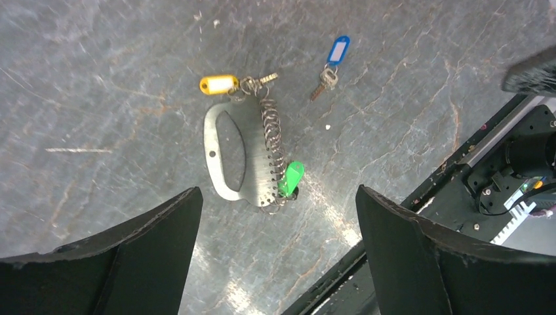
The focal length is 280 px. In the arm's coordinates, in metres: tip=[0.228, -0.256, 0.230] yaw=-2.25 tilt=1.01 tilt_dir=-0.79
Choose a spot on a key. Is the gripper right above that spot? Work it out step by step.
Key: at (329, 78)
Where the gripper would land: (250, 192)
Offset right in the picture ≈ 0.107 m
Offset up in the picture ≈ 0.157 m
Picture right, in the arm's axes = (cos(yaw), sin(yaw)) = (cos(-2.25), sin(-2.25)) = (-0.628, -0.778)
Picture up, in the arm's axes = (-sin(yaw), cos(yaw)) = (0.778, -0.628)
Move = offset right * picture right + offset up * picture up = 0.107 * (-0.628, -0.778) + 0.157 * (0.778, -0.628) = (0.055, -0.182) m
Goal = tip + move = (0.228, -0.256) + (0.055, -0.182) = (0.283, -0.438) m
Distance to move = sqrt(0.055^2 + (-0.182)^2) = 0.190 m
Lined up (within 0.02 m)? 0.190 >= 0.02, so no
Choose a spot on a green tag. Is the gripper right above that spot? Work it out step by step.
Green tag: at (288, 183)
Where the gripper would land: (250, 192)
Offset right in the picture ≈ 0.048 m
Offset up in the picture ≈ 0.012 m
Picture right, in the arm's axes = (cos(yaw), sin(yaw)) = (cos(-2.25), sin(-2.25)) = (-0.628, -0.778)
Picture up, in the arm's axes = (-sin(yaw), cos(yaw)) = (0.778, -0.628)
Move = offset right * picture right + offset up * picture up = 0.048 * (-0.628, -0.778) + 0.012 * (0.778, -0.628) = (-0.021, -0.045) m
Goal = tip + move = (0.228, -0.256) + (-0.021, -0.045) = (0.207, -0.301) m
Distance to move = sqrt((-0.021)^2 + (-0.045)^2) = 0.050 m
Lined up (within 0.02 m)? 0.050 >= 0.02, so no
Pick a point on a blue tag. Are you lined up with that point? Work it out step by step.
Blue tag: at (340, 45)
Where the gripper would land: (250, 192)
Offset right in the picture ≈ 0.122 m
Offset up in the picture ≈ 0.202 m
Picture right, in the arm's axes = (cos(yaw), sin(yaw)) = (cos(-2.25), sin(-2.25)) = (-0.628, -0.778)
Picture up, in the arm's axes = (-sin(yaw), cos(yaw)) = (0.778, -0.628)
Move = offset right * picture right + offset up * picture up = 0.122 * (-0.628, -0.778) + 0.202 * (0.778, -0.628) = (0.081, -0.222) m
Goal = tip + move = (0.228, -0.256) + (0.081, -0.222) = (0.309, -0.478) m
Distance to move = sqrt(0.081^2 + (-0.222)^2) = 0.236 m
Lined up (within 0.02 m)? 0.236 >= 0.02, so no
